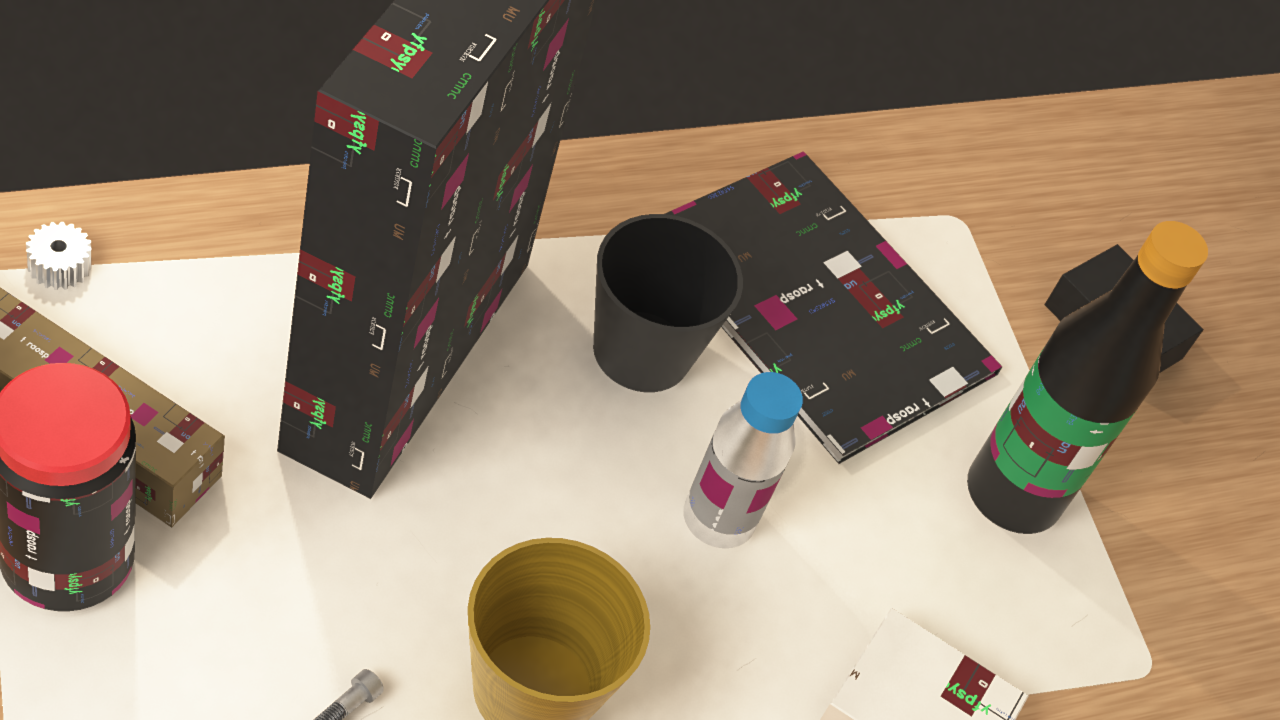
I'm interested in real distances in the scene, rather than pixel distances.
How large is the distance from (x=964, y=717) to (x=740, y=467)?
0.580 ft

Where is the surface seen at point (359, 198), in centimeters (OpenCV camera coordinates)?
(-12.7, -7.3, 89.3)

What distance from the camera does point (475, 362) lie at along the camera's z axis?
3.742 feet

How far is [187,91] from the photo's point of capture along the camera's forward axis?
7.196 feet

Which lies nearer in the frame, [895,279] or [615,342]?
[615,342]

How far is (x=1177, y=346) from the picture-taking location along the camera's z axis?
4.012 ft

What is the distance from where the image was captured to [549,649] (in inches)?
40.76

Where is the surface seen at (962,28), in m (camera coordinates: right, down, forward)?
(0.414, -0.425, 2.529)

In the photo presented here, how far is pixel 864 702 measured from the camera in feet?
3.384

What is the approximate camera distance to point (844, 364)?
1.185 m

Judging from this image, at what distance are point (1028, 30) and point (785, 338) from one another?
1488 millimetres

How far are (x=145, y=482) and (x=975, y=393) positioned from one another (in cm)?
49.9

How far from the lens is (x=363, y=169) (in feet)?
2.880

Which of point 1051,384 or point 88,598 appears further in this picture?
point 1051,384

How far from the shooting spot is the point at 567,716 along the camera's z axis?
96.2cm

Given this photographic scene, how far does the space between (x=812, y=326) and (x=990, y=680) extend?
252 mm

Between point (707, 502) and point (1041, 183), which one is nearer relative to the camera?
point (707, 502)
